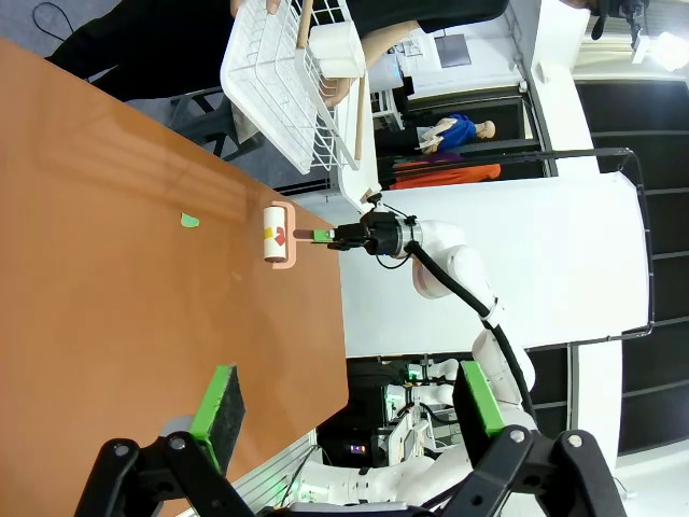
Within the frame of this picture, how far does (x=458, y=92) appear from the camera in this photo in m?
3.787

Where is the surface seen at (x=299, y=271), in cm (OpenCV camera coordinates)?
(-11.1, 1.9, 96.8)

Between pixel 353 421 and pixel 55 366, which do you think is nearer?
pixel 55 366

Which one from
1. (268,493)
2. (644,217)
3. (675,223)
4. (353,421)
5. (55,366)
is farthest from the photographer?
(675,223)

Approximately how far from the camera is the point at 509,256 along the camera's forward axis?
151.4cm

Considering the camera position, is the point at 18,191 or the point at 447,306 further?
the point at 447,306

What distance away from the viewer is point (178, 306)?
0.538 meters

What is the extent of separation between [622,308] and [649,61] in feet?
11.713

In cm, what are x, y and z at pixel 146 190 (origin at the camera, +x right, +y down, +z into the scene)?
(-27.7, -10.4, 49.4)

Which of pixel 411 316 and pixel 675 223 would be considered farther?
pixel 675 223

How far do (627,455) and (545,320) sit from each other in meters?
3.233

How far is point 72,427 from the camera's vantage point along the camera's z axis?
32.8cm

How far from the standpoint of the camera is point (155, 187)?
51.2 centimetres

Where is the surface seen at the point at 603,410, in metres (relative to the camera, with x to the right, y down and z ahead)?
(2.520, 1.425, 3.018)

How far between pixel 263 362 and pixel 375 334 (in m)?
0.893

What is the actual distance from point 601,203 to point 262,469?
1.587 meters

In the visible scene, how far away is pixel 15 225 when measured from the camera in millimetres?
293

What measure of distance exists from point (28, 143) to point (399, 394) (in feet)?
7.123

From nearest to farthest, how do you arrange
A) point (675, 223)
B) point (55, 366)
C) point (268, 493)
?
1. point (55, 366)
2. point (268, 493)
3. point (675, 223)

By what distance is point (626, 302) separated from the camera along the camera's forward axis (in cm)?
134.3

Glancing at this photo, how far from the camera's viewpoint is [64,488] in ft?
0.956

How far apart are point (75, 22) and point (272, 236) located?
4.335 ft

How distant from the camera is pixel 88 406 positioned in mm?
357
